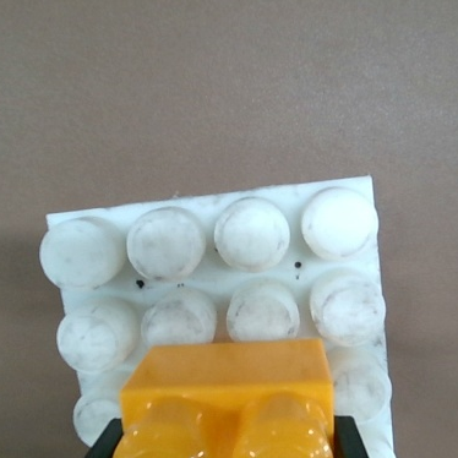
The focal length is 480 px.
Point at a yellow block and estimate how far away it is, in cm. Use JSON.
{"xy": [239, 412], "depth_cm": 13.8}
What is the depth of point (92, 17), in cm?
17.6
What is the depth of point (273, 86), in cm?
18.1
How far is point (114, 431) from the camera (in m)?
0.145
